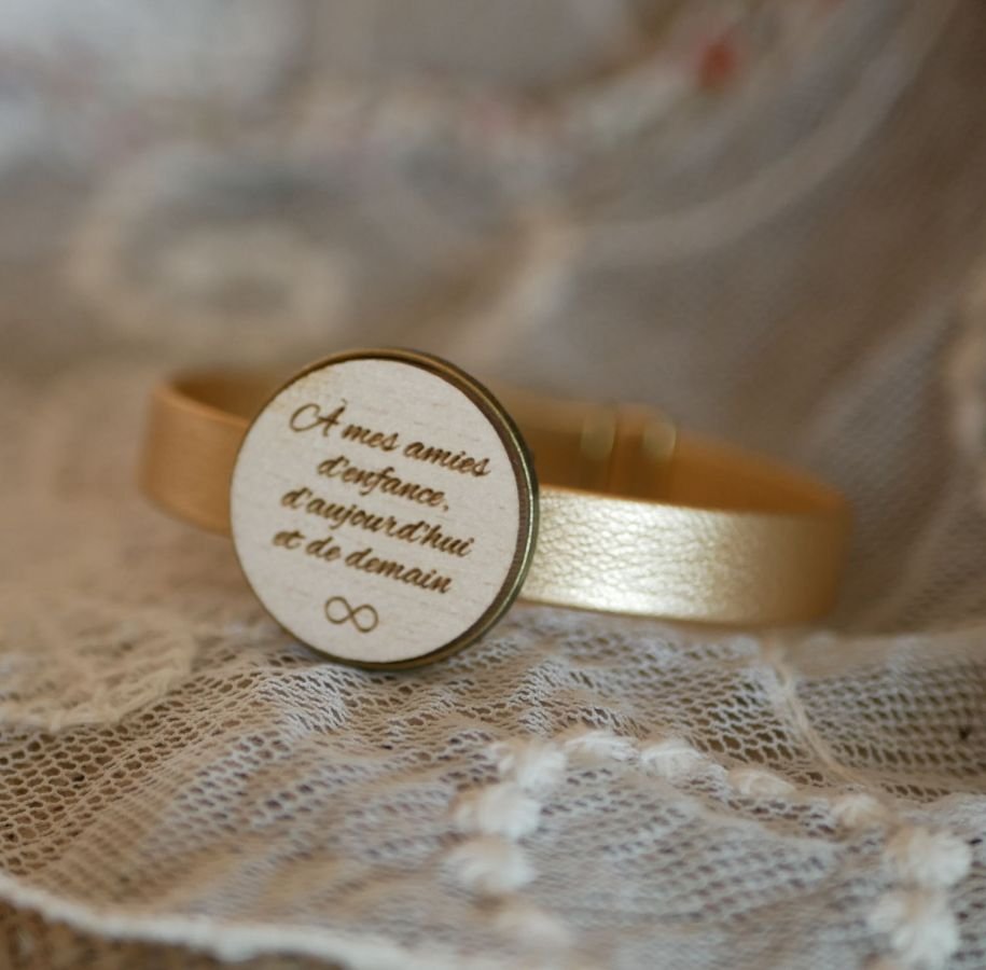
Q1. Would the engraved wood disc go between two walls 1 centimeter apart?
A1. No

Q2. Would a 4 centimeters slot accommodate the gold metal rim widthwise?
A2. Yes

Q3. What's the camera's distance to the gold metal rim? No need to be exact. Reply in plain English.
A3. 14 centimeters from the camera.

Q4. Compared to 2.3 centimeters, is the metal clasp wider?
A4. No

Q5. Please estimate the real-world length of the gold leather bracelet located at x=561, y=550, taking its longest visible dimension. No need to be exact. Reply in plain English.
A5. 6 centimeters, roughly.

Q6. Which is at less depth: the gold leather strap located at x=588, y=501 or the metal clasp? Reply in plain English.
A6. The gold leather strap is nearer the lens.

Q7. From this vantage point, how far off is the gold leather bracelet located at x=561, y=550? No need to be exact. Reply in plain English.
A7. Depth: 14 centimeters.

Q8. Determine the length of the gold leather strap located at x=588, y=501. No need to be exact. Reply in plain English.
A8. It's 6 centimeters long.

